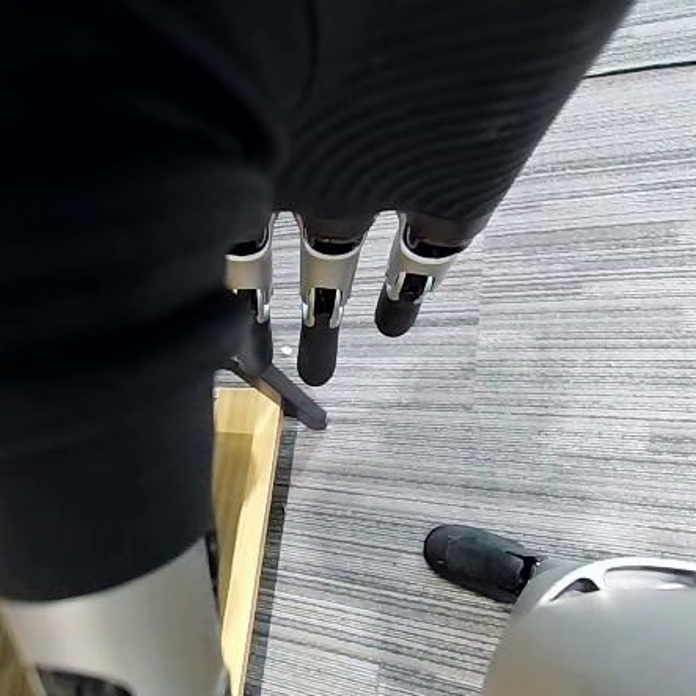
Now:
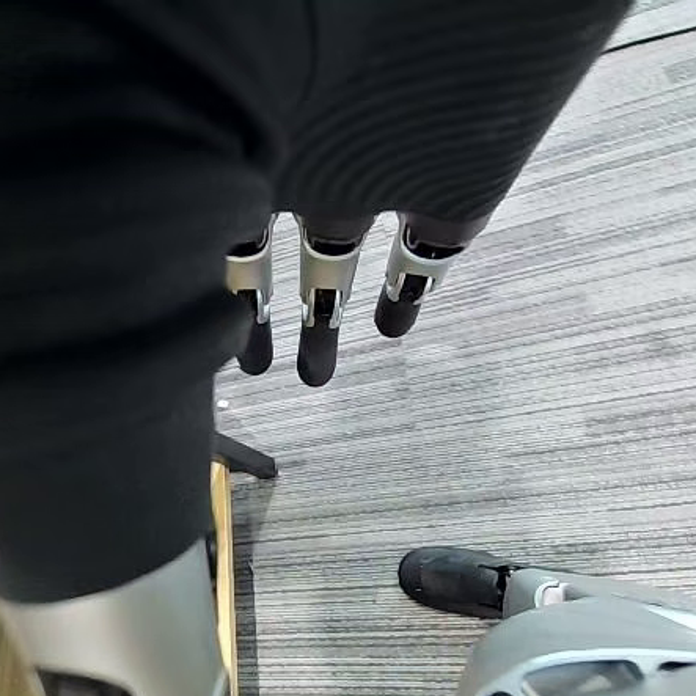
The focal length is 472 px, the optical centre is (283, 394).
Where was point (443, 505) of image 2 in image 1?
[483, 489]
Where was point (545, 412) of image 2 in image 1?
[610, 419]
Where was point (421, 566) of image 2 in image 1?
[448, 541]
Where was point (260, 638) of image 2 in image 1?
[280, 573]
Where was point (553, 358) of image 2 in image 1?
[632, 367]
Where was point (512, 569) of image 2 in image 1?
[539, 561]
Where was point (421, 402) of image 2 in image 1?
[484, 386]
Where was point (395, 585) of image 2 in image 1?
[418, 553]
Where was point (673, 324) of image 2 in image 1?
out of view
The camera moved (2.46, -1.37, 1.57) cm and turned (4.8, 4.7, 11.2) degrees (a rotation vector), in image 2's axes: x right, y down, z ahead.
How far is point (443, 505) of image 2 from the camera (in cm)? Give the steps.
In image 1: (483, 489)
Lens distortion: small
Corrected for the turn = (483, 489) rotated by (-4.8, -4.7, -11.2) degrees = (460, 490)
Shift in x = 460 - 443 = 17 px
Pixels from centre = 460 - 283 = 177 px
Depth = (focal length * move right - pixels from centre * move ahead) / shift = (472 * 2.46 - 177 * 1.57) / 17 = (1161.12 - 277.89) / 17 = 883.23 / 17 = 52.0 cm
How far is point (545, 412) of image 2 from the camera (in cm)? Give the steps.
In image 1: (610, 419)
Lens distortion: small
Corrected for the turn = (610, 419) rotated by (-4.8, -4.7, -11.2) degrees = (559, 399)
Shift in x = 559 - 545 = 14 px
Pixels from centre = 559 - 283 = 276 px
Depth = (focal length * move right - pixels from centre * move ahead) / shift = (472 * 2.46 - 276 * 1.57) / 14 = (1161.12 - 433.32) / 14 = 727.8 / 14 = 52.0 cm
